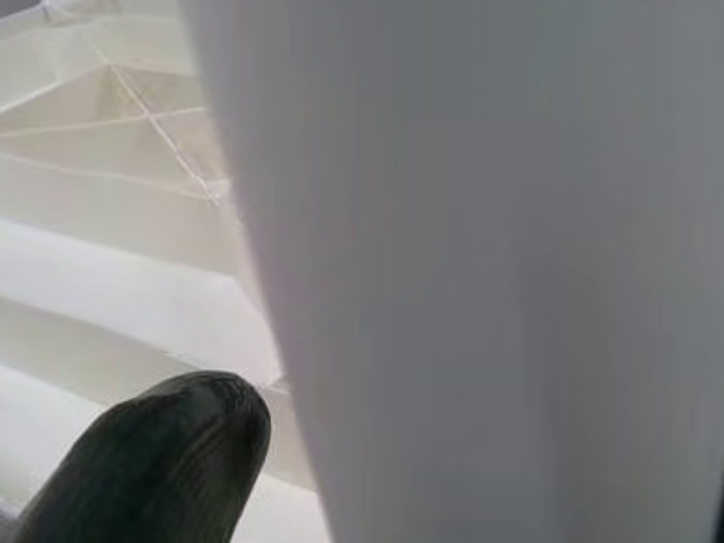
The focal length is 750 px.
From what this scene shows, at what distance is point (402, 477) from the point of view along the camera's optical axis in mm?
60

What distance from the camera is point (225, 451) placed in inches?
3.14

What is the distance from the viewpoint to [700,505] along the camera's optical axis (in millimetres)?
67

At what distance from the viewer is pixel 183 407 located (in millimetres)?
78

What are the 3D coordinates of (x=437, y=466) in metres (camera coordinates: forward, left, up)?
(0.059, -0.006, -0.016)

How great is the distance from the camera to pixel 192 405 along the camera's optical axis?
0.079 metres

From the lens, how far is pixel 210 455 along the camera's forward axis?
0.077m

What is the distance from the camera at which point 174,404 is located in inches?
3.06

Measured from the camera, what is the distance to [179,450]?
7.4cm

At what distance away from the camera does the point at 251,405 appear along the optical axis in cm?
10.0
